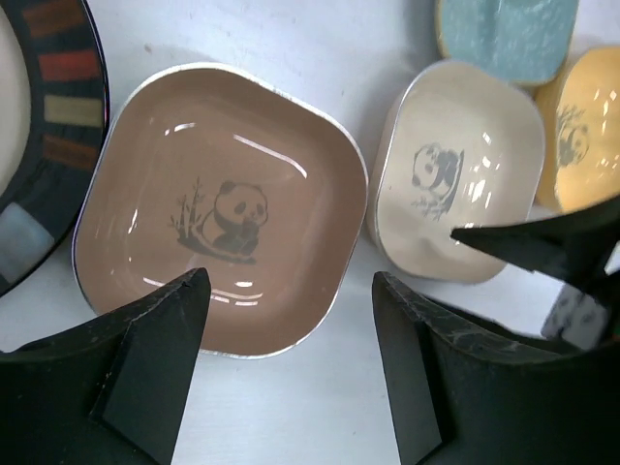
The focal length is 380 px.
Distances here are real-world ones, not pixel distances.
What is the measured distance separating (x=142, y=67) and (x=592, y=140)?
39.6 cm

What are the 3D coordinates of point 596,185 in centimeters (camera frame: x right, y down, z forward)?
(28.4, -4.9, 36.4)

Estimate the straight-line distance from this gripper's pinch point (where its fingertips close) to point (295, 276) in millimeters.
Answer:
106

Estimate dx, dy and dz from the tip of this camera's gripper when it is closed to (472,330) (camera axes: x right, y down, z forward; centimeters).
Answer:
(4.4, 0.5, -6.4)

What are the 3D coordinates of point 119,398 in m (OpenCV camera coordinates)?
(-0.039, 0.034, 0.080)

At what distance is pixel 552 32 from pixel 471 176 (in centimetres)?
12.4

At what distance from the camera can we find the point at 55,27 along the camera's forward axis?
6.46 inches

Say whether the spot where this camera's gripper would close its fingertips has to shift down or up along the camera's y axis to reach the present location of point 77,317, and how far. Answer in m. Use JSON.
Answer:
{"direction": "down", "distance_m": 0.028}

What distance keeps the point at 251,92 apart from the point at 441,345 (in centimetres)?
17.8

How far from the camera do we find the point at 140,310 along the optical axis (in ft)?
0.33

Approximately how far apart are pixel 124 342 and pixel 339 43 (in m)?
0.23

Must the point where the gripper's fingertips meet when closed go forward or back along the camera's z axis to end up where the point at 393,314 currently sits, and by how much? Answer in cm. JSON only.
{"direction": "back", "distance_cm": 3.7}

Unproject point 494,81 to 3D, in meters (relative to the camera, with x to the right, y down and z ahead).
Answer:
(0.133, -0.107, 0.260)

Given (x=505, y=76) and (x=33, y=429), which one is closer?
(x=33, y=429)

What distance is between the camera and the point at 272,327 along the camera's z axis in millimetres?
239

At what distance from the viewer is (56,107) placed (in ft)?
0.56

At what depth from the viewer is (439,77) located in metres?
0.25

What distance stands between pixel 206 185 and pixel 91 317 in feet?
0.32

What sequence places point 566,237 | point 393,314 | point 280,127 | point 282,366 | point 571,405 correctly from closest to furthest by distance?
point 571,405, point 393,314, point 566,237, point 280,127, point 282,366

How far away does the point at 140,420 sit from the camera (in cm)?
9.0

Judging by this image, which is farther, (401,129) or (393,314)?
(401,129)

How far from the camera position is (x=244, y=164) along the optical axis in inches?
9.07

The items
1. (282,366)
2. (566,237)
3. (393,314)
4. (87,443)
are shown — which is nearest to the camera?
(87,443)

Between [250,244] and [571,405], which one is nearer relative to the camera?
[571,405]

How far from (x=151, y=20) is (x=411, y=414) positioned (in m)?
0.21

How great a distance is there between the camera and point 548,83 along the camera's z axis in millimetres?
295

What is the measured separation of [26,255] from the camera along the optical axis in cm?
17.0
